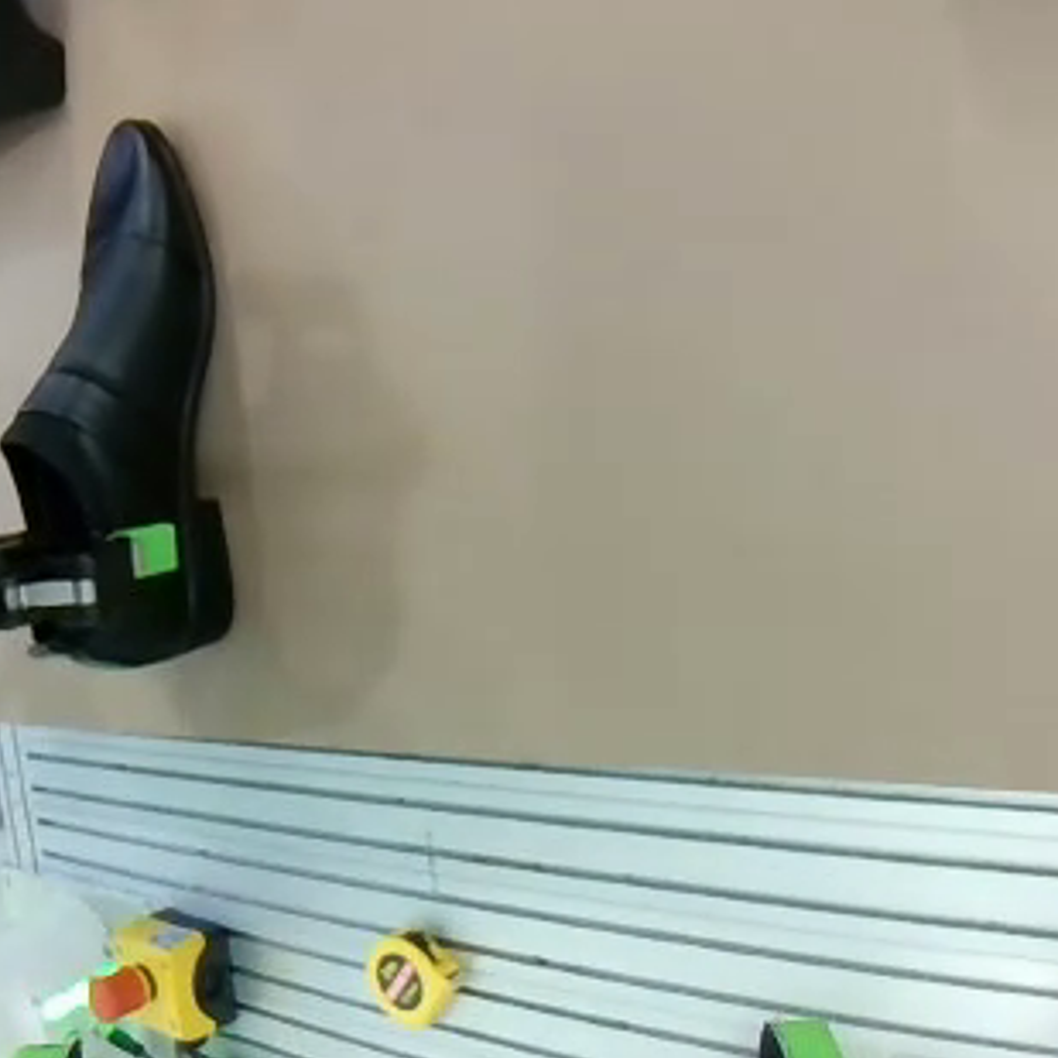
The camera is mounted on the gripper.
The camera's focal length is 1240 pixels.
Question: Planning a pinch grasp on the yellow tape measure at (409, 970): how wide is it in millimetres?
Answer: 60

